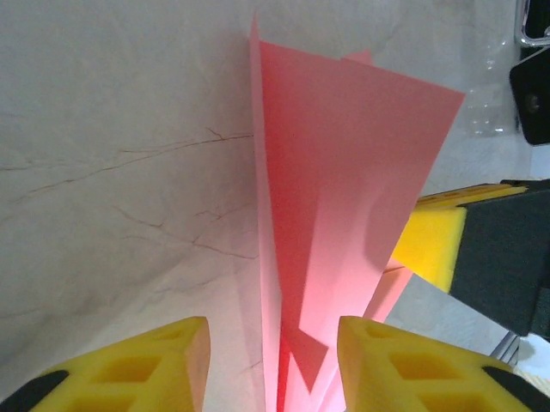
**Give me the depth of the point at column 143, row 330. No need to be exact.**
About 0.11 m.

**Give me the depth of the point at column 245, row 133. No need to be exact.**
About 0.13 m.

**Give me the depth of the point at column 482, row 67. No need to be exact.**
About 0.32 m.

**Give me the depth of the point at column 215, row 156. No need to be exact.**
About 0.12 m.

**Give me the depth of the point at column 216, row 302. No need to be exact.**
About 0.13 m.

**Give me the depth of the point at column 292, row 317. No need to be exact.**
About 0.13 m.

